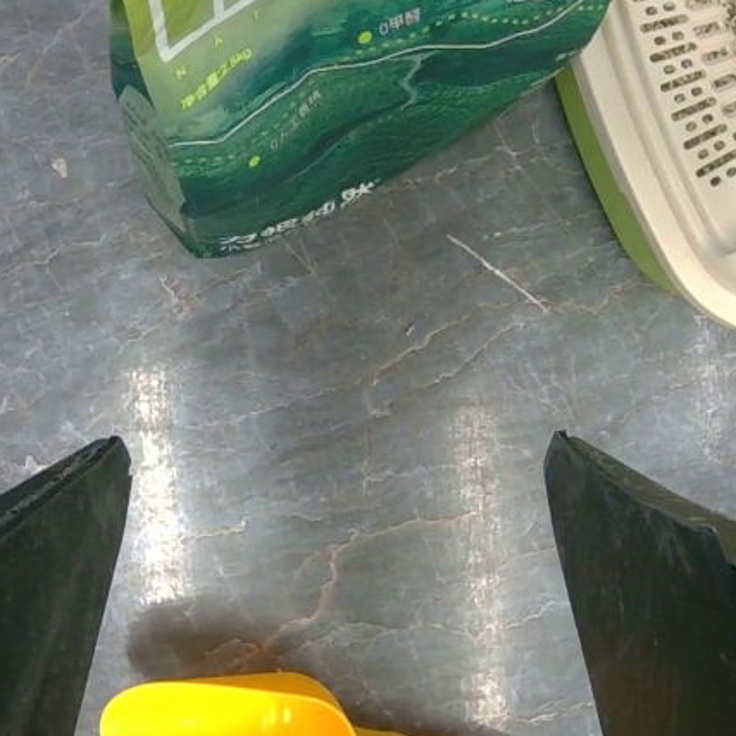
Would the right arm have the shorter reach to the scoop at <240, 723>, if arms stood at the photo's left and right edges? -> No.
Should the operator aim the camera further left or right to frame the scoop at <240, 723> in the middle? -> Left.
